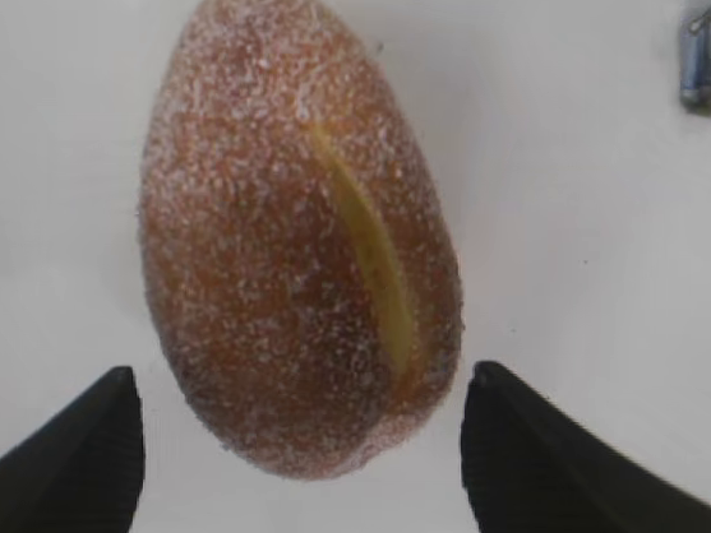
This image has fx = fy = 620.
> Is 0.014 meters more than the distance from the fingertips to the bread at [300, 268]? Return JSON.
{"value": false}
